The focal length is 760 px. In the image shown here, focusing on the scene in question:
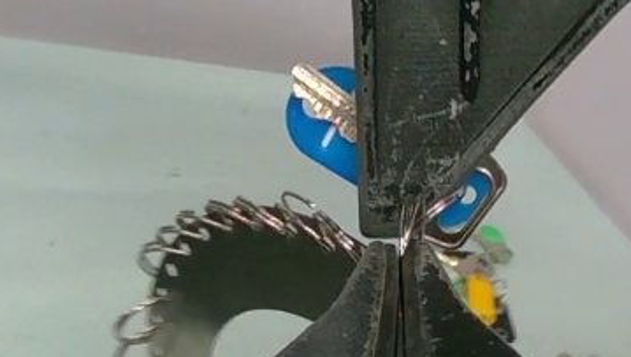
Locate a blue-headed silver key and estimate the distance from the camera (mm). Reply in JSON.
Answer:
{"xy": [326, 136], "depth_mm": 166}

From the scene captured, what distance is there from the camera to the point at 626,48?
2.556ft

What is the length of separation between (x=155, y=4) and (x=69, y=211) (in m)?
0.307

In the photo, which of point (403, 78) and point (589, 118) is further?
point (589, 118)

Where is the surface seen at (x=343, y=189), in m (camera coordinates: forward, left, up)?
(0.645, -0.025, -0.009)

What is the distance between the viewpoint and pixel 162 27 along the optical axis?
77.4 centimetres

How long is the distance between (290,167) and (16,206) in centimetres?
22.1

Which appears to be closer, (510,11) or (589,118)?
(510,11)

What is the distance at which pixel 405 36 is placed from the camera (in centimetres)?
15.2

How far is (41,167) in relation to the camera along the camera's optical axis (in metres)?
0.539

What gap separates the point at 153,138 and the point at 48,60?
0.391 feet

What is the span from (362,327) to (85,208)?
1.488ft

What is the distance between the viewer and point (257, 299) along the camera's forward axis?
168 millimetres

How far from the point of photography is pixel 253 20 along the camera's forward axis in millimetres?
802

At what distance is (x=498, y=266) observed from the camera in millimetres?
635

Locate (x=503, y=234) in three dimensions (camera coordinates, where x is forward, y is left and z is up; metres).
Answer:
(0.679, -0.172, -0.051)

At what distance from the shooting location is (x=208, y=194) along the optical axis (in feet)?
1.901

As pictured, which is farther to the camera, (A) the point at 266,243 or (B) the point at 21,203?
(B) the point at 21,203
